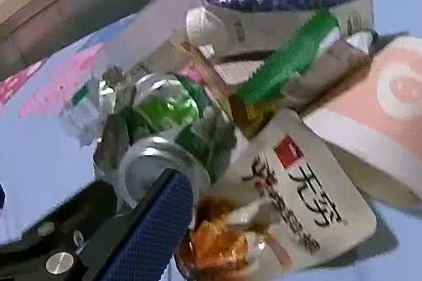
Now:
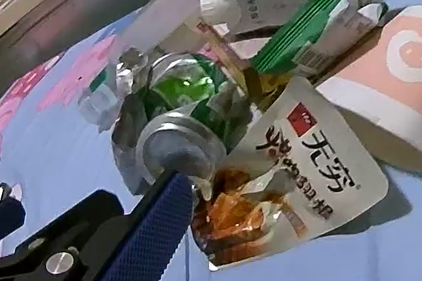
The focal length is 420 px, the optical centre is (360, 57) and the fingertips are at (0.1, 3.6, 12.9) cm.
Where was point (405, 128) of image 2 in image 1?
[394, 165]
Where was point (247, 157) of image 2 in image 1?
[232, 188]
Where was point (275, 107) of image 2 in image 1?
[261, 137]
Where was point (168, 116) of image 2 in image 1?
[151, 140]
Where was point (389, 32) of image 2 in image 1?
[379, 64]
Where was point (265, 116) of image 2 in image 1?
[250, 145]
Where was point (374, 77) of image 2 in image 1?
[363, 112]
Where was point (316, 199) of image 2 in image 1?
[302, 233]
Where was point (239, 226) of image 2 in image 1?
[223, 255]
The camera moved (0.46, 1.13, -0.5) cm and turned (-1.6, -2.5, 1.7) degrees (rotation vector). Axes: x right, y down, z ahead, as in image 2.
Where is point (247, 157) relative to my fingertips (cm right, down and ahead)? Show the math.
Match in image 1: (232, 188)
Lens distortion: too large to triangulate
Estimated depth ~ 22.8 cm
Right of the camera ~ -6.5 cm
Down from the camera ~ 5.7 cm
Offset = (right, down, depth) - fingertips = (-6.5, 5.7, 22.8) - (0.1, 3.6, 12.9) = (-6.6, 2.1, 9.9) cm
Would the fingertips close on that exact spot? no
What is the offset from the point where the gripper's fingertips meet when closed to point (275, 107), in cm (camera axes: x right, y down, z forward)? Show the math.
Match in image 1: (261, 137)
Lens distortion: too large to triangulate
Estimated depth ~ 23.5 cm
Right of the camera = (x - centre x) * depth / focal length = (275 - 360) * 23.5 / 420 = -4.8 cm
Down from the camera = (y - centre y) * depth / focal length = (107 - 57) * 23.5 / 420 = 2.8 cm
Offset = (right, down, depth) - fingertips = (-4.8, 2.8, 23.5) - (0.1, 3.6, 12.9) = (-4.9, -0.8, 10.6) cm
Would the fingertips close on that exact spot? no
